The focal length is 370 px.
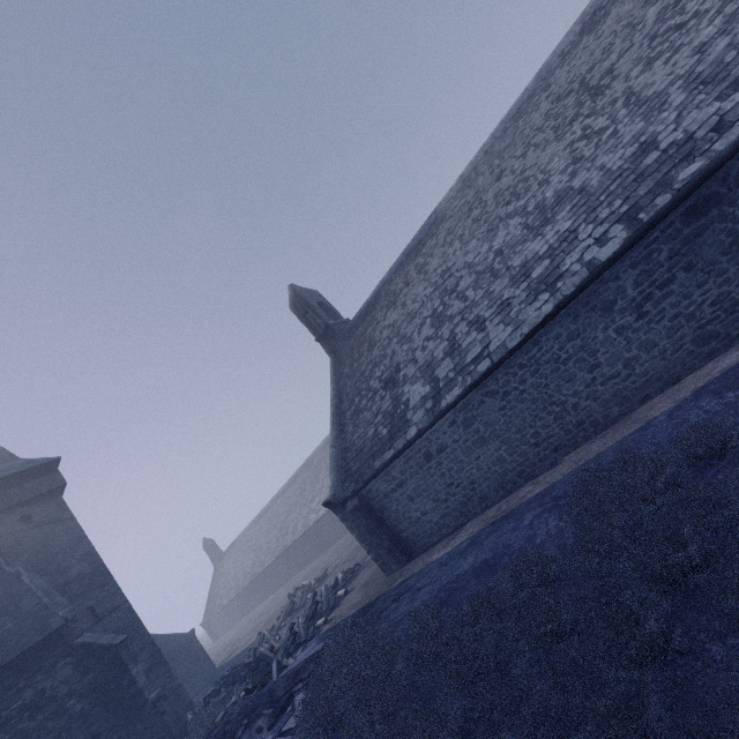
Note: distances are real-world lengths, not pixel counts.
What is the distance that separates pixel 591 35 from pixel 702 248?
360 inches

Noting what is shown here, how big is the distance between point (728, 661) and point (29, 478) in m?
27.2

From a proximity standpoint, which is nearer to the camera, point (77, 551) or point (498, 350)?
point (498, 350)

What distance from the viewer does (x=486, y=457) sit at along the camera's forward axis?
33.6 ft

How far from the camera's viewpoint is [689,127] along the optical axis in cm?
734

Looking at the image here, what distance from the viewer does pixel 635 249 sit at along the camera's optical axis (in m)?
7.67

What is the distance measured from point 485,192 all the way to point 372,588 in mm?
14365

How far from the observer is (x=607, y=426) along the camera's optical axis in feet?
28.3

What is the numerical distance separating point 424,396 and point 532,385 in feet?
10.6

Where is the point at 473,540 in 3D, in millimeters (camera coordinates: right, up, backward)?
(2620, -4300, -9266)

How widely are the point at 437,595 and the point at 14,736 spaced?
55.0ft

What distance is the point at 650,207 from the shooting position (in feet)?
24.2

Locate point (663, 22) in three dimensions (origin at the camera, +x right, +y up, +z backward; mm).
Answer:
(7195, 8496, -9047)

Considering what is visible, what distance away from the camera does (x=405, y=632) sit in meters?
7.16

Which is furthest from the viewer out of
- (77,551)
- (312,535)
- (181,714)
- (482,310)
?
(312,535)

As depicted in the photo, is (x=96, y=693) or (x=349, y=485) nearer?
(x=349, y=485)

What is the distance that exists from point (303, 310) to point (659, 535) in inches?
686

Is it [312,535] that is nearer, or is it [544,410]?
[544,410]

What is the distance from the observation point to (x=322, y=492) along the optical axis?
3856 cm

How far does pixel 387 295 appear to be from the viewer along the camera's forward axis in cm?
1645

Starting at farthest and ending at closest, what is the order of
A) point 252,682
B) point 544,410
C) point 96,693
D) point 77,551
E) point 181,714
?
1. point 77,551
2. point 181,714
3. point 96,693
4. point 252,682
5. point 544,410

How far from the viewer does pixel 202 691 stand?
2345 cm

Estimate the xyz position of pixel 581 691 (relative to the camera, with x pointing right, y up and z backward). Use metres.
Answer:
(1.94, -2.94, -3.38)
